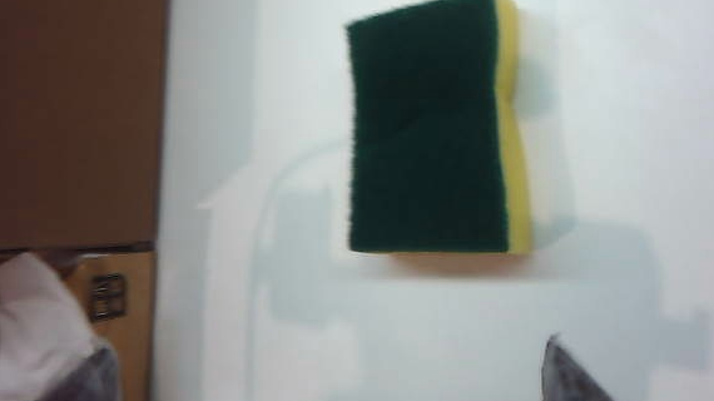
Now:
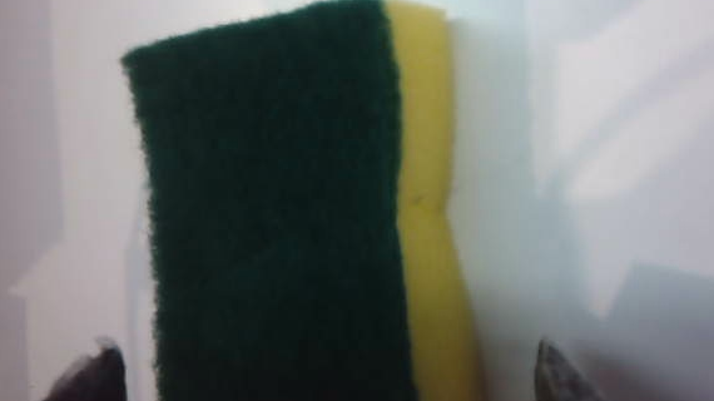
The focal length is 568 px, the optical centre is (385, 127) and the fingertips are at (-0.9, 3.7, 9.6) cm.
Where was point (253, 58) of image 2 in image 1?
[423, 20]
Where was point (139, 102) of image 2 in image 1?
[353, 49]
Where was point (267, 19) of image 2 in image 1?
[432, 0]
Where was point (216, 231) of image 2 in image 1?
[392, 110]
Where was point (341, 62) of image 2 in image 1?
[471, 18]
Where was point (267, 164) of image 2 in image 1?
[425, 73]
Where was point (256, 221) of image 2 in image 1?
[416, 102]
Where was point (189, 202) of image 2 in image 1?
[377, 97]
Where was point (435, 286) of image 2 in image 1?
[509, 141]
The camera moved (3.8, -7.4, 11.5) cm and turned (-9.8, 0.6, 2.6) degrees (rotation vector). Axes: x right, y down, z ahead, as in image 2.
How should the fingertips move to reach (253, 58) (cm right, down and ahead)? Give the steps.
Same point in image 1: (423, 20)
Lens distortion: small
Corrected for the turn = (423, 20) rotated by (9.8, -0.6, -2.6) degrees = (411, -86)
Disparity in x = 411 - 253 = 158 px
Pixels from centre = 411 - 385 = 26 px
Depth = (focal length * move right - pixels from centre * move ahead) / disparity = (568 * 3.8 - 26 * 11.5) / 158 = (2158.4 - 299) / 158 = 1859.4 / 158 = 11.8 cm
Right of the camera = (x - centre x) * depth / focal length = (253 - 385) * 11.8 / 568 = -2.7 cm
Down from the camera = (y - centre y) * depth / focal length = (58 - 127) * 11.8 / 568 = -1.4 cm
From the fingertips = (right, down, depth) - fingertips = (-2.7, -1.4, 11.8) - (-0.9, 3.7, 9.6) = (-1.8, -5.1, 2.2) cm
Is that point where the fingertips would close? no
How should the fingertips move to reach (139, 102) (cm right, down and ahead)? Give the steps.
Same point in image 1: (353, 49)
Lens distortion: small
Corrected for the turn = (353, 49) rotated by (9.8, -0.6, -2.6) degrees = (340, -52)
Disparity in x = 340 - 139 = 201 px
Pixels from centre = 340 - 385 = -45 px
Depth = (focal length * move right - pixels from centre * move ahead) / disparity = (568 * 3.8 - (-45) * 11.5) / 201 = (2158.4 - (-517.5)) / 201 = 2675.9 / 201 = 13.3 cm
Right of the camera = (x - centre x) * depth / focal length = (139 - 385) * 13.3 / 568 = -5.8 cm
Down from the camera = (y - centre y) * depth / focal length = (102 - 127) * 13.3 / 568 = -0.6 cm
From the fingertips = (right, down, depth) - fingertips = (-5.8, -0.6, 13.3) - (-0.9, 3.7, 9.6) = (-4.9, -4.3, 3.7) cm
Is that point where the fingertips would close? no
